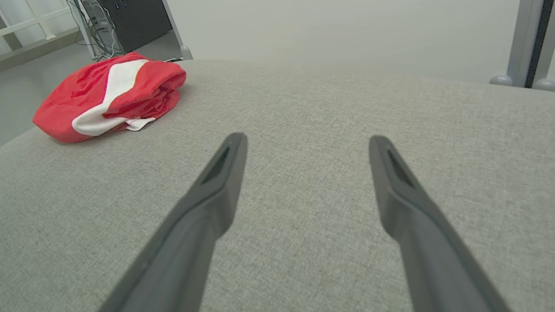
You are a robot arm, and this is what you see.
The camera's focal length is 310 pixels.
Q1. Is it the point at x=225, y=92 or the point at x=305, y=57 that's farther from the camera? Return JSON.
A1. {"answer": "point at x=305, y=57"}

Q2. Is it the point at x=280, y=213 or the point at x=109, y=2 that's farther from the camera? Return JSON.
A2. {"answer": "point at x=109, y=2"}

Q3. Is it the point at x=464, y=198 or the point at x=490, y=114 that's farther from the camera? Return JSON.
A3. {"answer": "point at x=490, y=114"}

Q4. Work out how far the point at x=116, y=218 is from the camera's viewpoint. [cm] Return JSON.
A4. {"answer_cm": 26.3}

Q5. Find the distance between the point at x=305, y=57 and the point at x=225, y=92. [cm] Return JSON.
A5. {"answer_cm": 43.3}

